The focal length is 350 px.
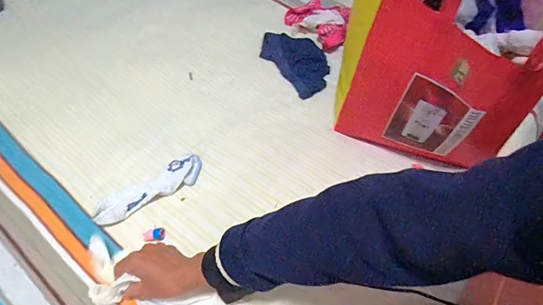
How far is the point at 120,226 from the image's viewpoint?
559 millimetres

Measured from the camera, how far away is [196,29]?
84.7 cm

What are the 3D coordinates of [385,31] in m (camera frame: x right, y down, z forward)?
(0.161, -0.170, 0.491)

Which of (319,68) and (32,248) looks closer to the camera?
(32,248)

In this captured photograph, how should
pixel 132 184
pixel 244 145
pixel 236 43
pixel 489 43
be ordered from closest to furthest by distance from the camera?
1. pixel 489 43
2. pixel 132 184
3. pixel 244 145
4. pixel 236 43

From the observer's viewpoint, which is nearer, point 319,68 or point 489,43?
point 489,43

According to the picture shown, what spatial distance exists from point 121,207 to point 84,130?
0.203m

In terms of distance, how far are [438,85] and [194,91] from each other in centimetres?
47.3

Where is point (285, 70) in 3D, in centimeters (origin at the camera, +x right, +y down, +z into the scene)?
(3.0, -18.2, 77.6)

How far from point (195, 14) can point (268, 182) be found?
52.0 cm

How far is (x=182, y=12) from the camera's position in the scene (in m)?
0.874

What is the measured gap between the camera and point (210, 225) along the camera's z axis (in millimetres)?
563

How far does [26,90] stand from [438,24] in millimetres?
777

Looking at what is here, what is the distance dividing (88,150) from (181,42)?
1.071 ft

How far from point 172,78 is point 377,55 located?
1.437 ft

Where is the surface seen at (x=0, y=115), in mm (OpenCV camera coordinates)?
(-529, -73, 679)

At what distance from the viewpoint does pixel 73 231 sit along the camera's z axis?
55.3 cm

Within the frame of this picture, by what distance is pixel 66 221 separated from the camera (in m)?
0.562

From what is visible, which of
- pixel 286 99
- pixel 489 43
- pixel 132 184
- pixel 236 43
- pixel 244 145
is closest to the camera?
pixel 489 43

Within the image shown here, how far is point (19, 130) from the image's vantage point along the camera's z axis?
659 mm

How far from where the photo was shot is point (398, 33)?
18.91 inches

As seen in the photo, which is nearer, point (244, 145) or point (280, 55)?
point (244, 145)

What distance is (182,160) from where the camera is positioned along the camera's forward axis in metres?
0.611
